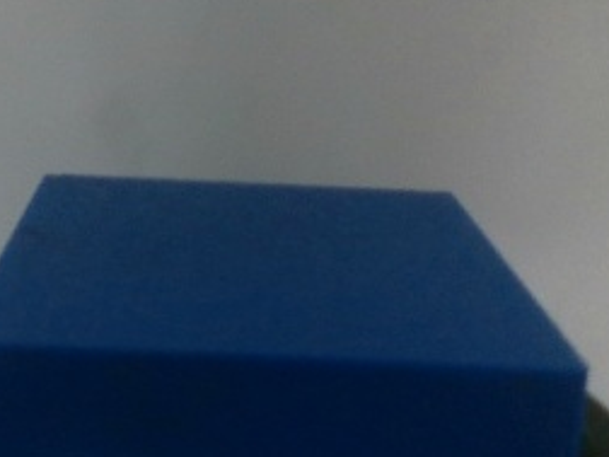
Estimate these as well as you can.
Checking: how far is the spot at (59, 194) from my camera right now? (Unit: millimetres) No need to be exact. Number only.

146

Could you work out the distance between the spot at (59, 194) and the spot at (252, 85)? (Unit: millimetres) No need to be exact. Number only.

46

Say how far the spot at (124, 32) is from the spot at (571, 288). (Unit: millimetres) No need to be exact. Number only.

88

Camera distance of the spot at (588, 402)? (Unit: millimetres) No need to be exact. Number only.

108

